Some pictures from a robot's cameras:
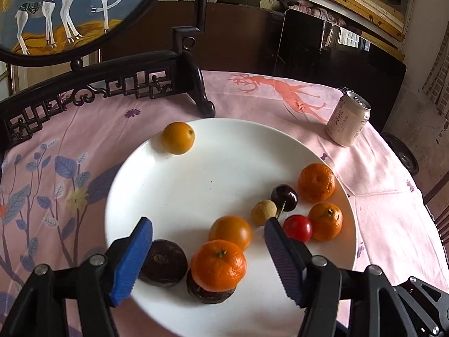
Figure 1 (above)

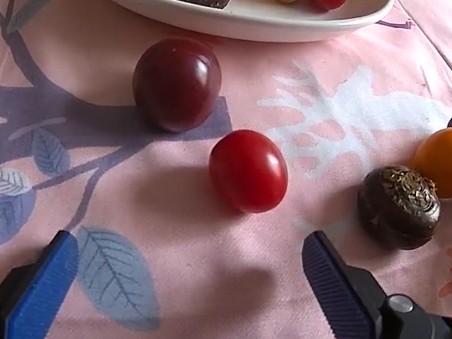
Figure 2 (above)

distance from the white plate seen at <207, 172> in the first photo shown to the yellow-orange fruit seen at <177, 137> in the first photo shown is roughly 2.2 inches
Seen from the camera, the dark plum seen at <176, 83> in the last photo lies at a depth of 5.3 inches.
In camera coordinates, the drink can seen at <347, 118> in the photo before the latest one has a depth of 11.3 inches.
